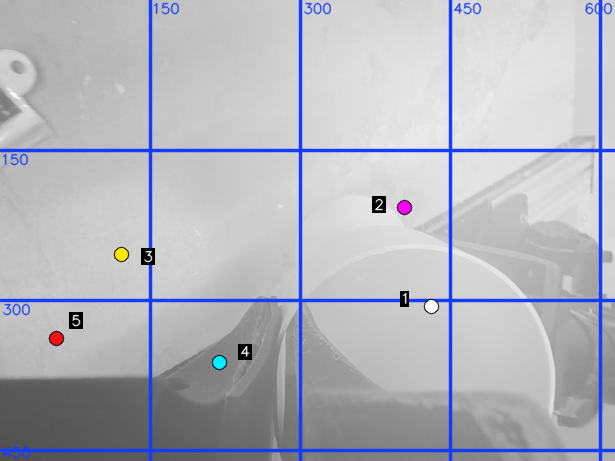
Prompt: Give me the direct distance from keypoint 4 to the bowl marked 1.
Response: approx. 9.9cm

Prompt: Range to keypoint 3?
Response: approx. 32.1cm

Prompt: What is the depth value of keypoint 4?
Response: approx. 8.4cm

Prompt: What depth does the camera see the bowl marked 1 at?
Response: approx. 15.8cm

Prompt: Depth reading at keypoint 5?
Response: approx. 30.7cm

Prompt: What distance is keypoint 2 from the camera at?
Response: approx. 48.3cm

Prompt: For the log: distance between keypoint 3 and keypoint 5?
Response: approx. 7.8cm

